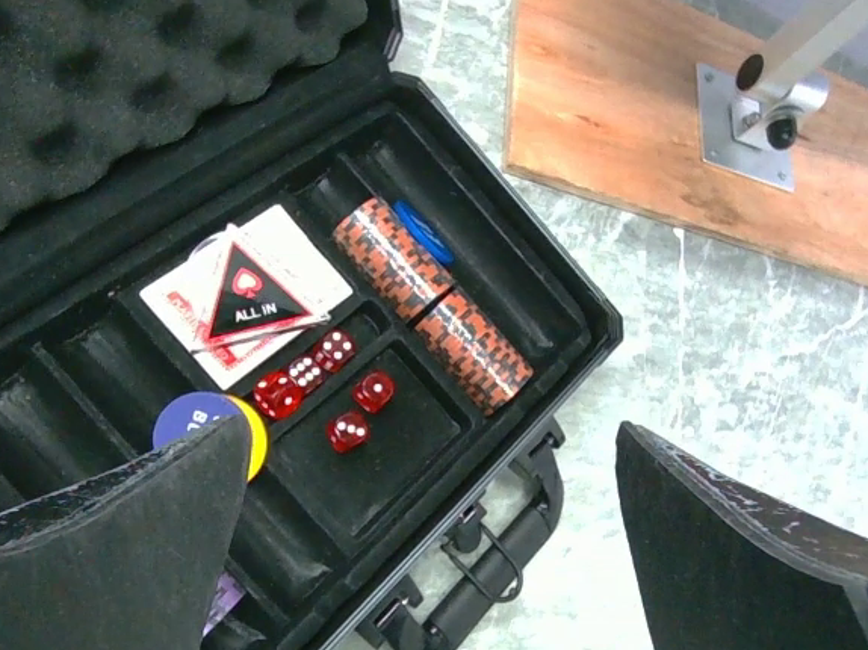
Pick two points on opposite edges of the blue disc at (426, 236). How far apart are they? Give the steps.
Physical size: about 4.9 cm
Opposite edges: (394, 204), (452, 262)
Apparent size = sqrt((452 - 394)^2 + (262 - 204)^2) = 82 px
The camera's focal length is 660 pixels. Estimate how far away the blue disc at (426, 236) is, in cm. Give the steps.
Distance from the camera = focal length * physical size / apparent size = 660 * 4.9 / 82 = 39.4 cm
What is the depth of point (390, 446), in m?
0.374
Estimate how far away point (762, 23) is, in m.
0.636
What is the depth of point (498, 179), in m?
0.400
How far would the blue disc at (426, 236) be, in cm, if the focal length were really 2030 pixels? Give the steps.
Distance from the camera = focal length * physical size / apparent size = 2030 * 4.9 / 82 = 121.3 cm
